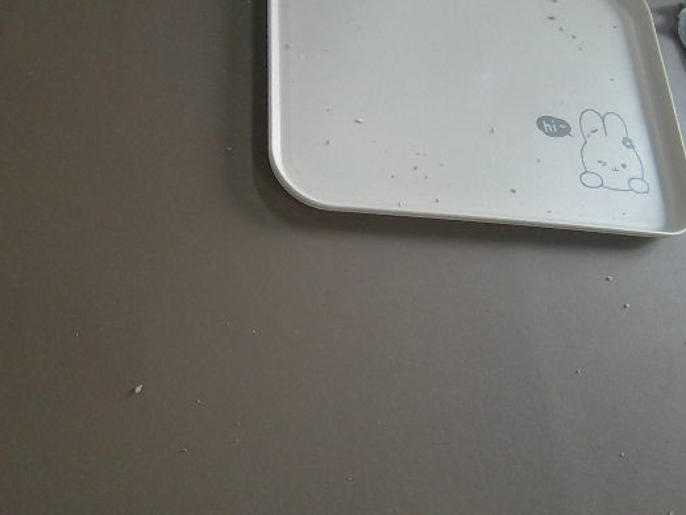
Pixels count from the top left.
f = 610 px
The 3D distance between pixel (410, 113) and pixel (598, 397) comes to 0.208 m.
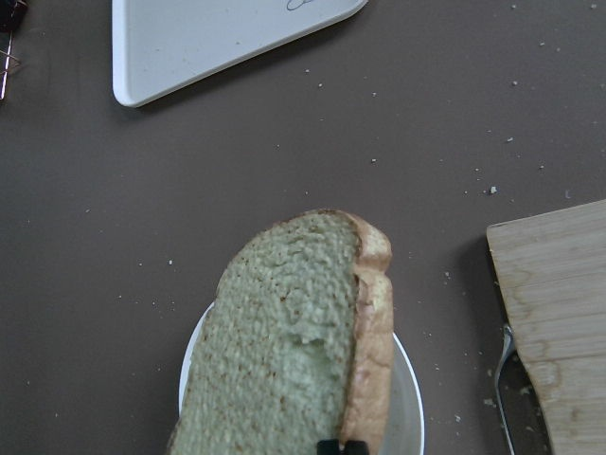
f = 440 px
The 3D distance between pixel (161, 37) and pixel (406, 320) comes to 0.394 m.
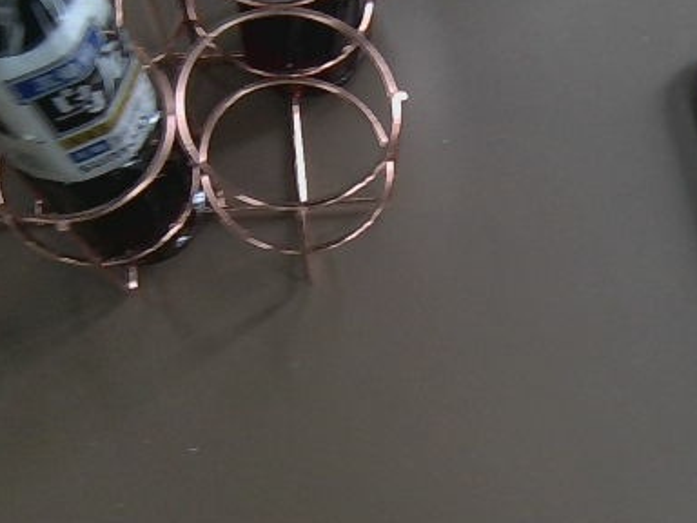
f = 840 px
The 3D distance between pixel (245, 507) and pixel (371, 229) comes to 0.153 m.
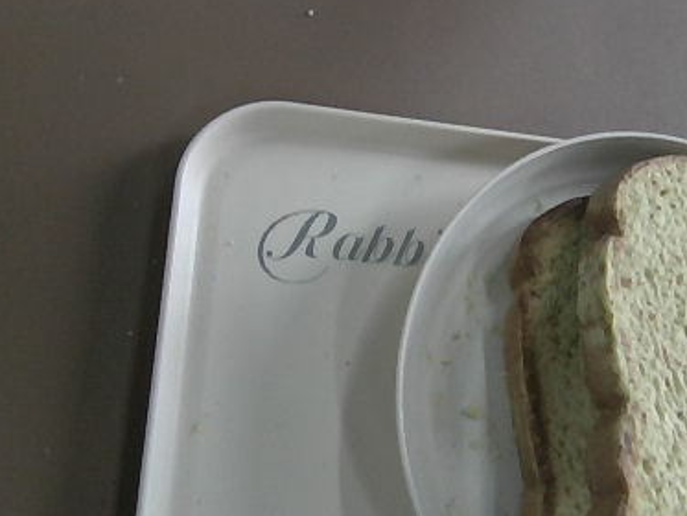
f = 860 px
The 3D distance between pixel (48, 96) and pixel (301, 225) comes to 0.093 m.
